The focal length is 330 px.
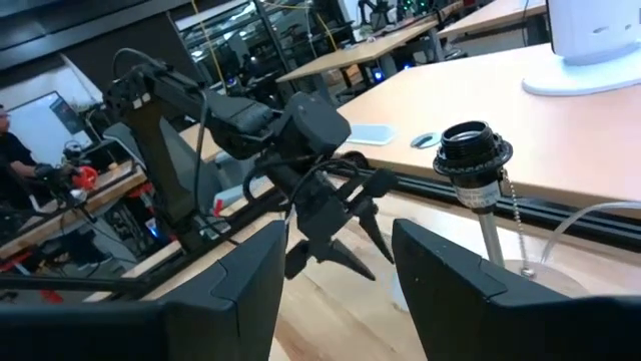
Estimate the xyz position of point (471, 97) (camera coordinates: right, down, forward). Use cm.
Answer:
(41.9, -22.3, 89.9)

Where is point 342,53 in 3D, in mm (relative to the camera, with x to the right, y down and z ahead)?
(253, -1330, 3492)

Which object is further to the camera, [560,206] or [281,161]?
[560,206]

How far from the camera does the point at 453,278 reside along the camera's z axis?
72mm

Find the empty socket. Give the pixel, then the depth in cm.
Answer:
(473, 150), 23.9 cm

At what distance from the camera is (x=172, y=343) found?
3.6 cm

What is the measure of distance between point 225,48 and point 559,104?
4.909m

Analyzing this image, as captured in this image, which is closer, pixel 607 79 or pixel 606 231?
pixel 606 231

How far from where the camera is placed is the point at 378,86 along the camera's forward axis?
1.473 metres

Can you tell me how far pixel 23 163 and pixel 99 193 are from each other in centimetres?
142.8

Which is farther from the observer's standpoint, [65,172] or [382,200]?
[65,172]

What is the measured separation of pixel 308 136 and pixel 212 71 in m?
4.997

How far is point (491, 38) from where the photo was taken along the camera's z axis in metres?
1.754

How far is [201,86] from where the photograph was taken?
1.530 ft

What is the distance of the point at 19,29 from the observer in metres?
4.006

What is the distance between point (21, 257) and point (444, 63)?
237.6 centimetres

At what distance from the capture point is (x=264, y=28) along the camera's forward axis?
16.227ft

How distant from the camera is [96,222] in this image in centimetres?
194.5
